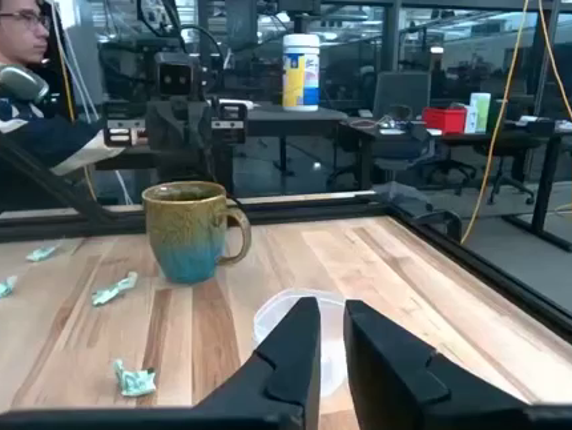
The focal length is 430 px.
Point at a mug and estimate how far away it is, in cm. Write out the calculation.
Location: (189, 229)
Edges: (150, 242), (245, 213)
Size in the image = √((245 - 150)² + (242 - 213)²) = 99 px
Actual size ≈ 11.9 cm
Depth = focal length · actual size / size in the image = 430 · 11.9 / 99 = 51.7 cm
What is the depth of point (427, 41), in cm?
364.4
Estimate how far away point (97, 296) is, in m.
0.509
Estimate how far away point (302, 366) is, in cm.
6.9
